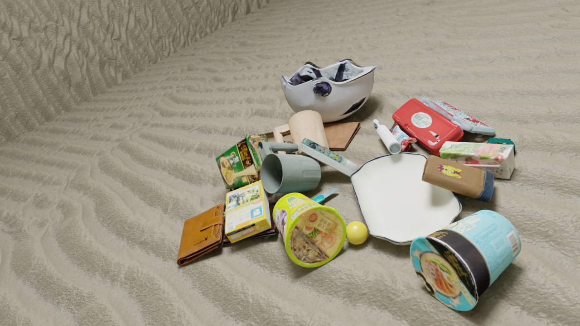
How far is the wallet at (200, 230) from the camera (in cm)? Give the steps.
Opposite edges: (222, 203), (179, 265)
Actual size ≈ 16.0 cm
Size in the image = √((222 - 179)² + (265 - 203)²) = 75 px
Focal length ≈ 420 px
Distance = focal length · actual size / size in the image = 420 · 16.0 / 75 = 89.6 cm
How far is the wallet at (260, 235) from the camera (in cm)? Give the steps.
Opposite edges: (221, 243), (277, 230)
Actual size ≈ 11.8 cm
Size in the image = √((277 - 221)² + (243 - 230)²) = 57 px
Distance = focal length · actual size / size in the image = 420 · 11.8 / 57 = 86.9 cm
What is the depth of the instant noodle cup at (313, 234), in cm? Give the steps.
Opposite edges: (304, 195), (304, 267)
Actual size ≈ 13.0 cm
Size in the image = 267 - 195 = 72 px
Distance = focal length · actual size / size in the image = 420 · 13.0 / 72 = 75.8 cm
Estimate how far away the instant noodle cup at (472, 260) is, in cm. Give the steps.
Opposite edges: (498, 213), (430, 293)
Actual size ≈ 14.7 cm
Size in the image = √((498 - 430)² + (293 - 213)²) = 105 px
Distance = focal length · actual size / size in the image = 420 · 14.7 / 105 = 58.8 cm
